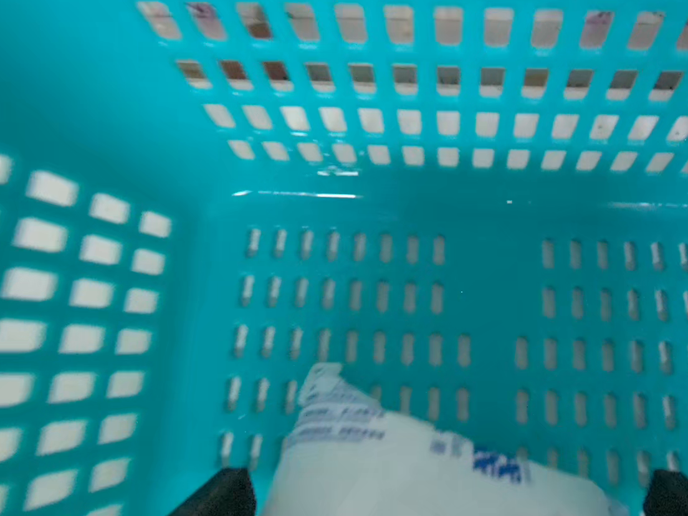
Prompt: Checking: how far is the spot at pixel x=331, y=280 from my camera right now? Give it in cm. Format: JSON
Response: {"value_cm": 13.8}

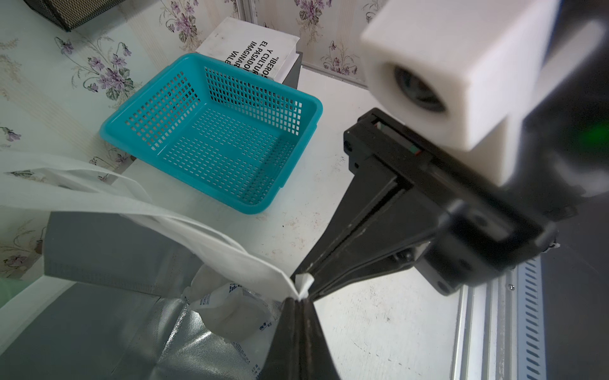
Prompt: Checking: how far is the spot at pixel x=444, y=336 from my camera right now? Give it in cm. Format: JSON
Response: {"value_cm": 34.6}

